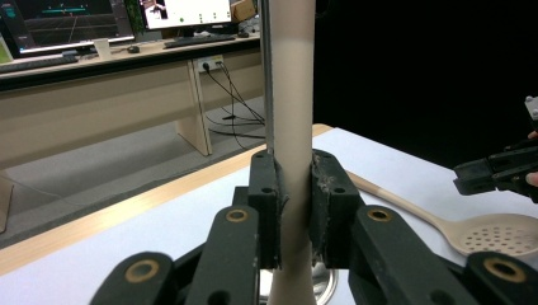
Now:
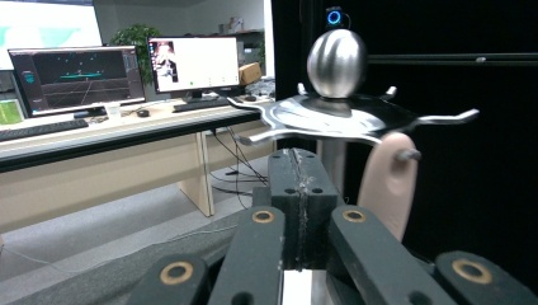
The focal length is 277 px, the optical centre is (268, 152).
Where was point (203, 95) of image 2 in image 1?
[195, 35]
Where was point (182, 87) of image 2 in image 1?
[172, 24]
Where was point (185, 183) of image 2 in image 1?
[182, 125]
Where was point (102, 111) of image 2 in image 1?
[91, 50]
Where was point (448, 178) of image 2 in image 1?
[437, 99]
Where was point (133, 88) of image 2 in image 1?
[121, 25]
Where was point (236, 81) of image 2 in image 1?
[228, 18]
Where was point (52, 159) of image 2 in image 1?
[43, 82]
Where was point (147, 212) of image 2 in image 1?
[147, 154]
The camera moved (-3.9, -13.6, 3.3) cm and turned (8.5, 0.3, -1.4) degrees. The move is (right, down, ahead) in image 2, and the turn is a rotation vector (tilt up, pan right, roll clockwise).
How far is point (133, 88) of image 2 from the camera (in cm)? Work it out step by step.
In image 1: (121, 25)
Lens distortion: small
Without the rotation = (121, 25) rotated by (-8.5, -0.3, 1.4) degrees = (130, 68)
Disparity in y = 68 - 88 = -20 px
Pixels from centre = 68 - 152 = -84 px
Depth = (focal length × move down - pixels from centre × move ahead) / disparity = (277 × (-13.6) - (-84) × 3.3) / (-20) = (-3767.2 - (-277.2)) / (-20) = -3490 / (-20) = 174.5 cm
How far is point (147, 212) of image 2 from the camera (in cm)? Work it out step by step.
In image 1: (147, 154)
Lens distortion: small
Without the rotation = (147, 154) rotated by (-8.5, -0.3, 1.4) degrees = (143, 192)
Disparity in y = 192 - 212 = -20 px
Pixels from centre = 192 - 152 = 40 px
Depth = (focal length × move down - pixels from centre × move ahead) / disparity = (277 × (-13.6) - 40 × 3.3) / (-20) = (-3767.2 - 132) / (-20) = -3899.2 / (-20) = 195.0 cm
